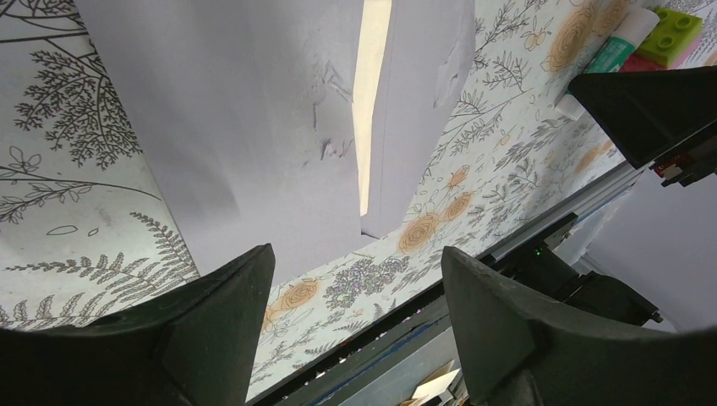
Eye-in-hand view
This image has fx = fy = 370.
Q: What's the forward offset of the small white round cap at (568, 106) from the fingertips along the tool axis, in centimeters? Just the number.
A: 17.3
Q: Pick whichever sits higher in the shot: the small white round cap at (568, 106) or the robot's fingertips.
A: the small white round cap at (568, 106)
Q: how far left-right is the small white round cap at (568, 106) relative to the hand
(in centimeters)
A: right: 17.4
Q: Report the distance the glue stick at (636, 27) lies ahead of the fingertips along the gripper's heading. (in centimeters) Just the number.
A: 18.8
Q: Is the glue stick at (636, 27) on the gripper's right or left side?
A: right
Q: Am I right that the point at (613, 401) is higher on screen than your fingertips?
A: no
